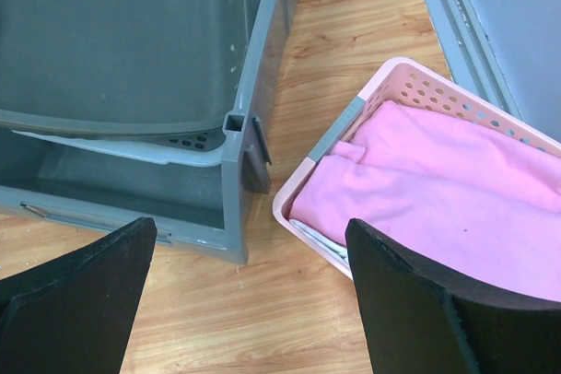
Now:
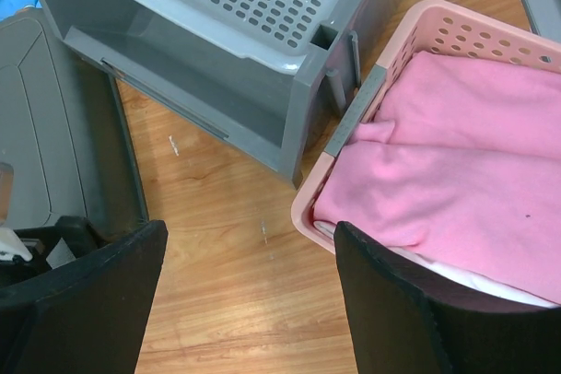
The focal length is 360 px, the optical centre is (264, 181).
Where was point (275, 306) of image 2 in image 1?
[241, 336]
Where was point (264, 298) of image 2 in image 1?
[230, 328]
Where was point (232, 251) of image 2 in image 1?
[203, 278]
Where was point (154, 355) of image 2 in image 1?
out of view
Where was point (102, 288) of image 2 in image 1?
on the gripper
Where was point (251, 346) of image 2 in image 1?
out of view
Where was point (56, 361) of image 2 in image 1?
on the gripper
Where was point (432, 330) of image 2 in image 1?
on the gripper
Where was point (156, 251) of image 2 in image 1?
on the gripper
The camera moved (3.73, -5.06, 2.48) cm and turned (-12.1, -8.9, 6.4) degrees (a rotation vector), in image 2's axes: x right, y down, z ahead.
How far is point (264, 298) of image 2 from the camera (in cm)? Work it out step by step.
In image 1: (230, 328)
Lens distortion: small
Corrected for the turn = (230, 328) rotated by (12.1, 8.9, -6.4) degrees = (298, 245)
Parallax in y = 245 − 298 = -53 px
Pixels from centre = 245 − 181 = 64 px
Depth = (focal length × move down − pixels from centre × move ahead) ÷ parallax = (360 × (-5.06) − 64 × 2.48) ÷ (-53) = (-1821.6 − 158.72) ÷ (-53) = -1980.32 ÷ (-53) = 37.4 cm
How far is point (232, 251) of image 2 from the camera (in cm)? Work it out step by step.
In image 1: (203, 278)
Lens distortion: small
Corrected for the turn = (203, 278) rotated by (12.1, 8.9, -6.4) degrees = (267, 202)
Parallax in y = 202 − 251 = -49 px
Pixels from centre = 202 − 181 = 21 px
Depth = (focal length × move down − pixels from centre × move ahead) ÷ parallax = (360 × (-5.06) − 21 × 2.48) ÷ (-49) = (-1821.6 − 52.08) ÷ (-49) = -1873.68 ÷ (-49) = 38.2 cm
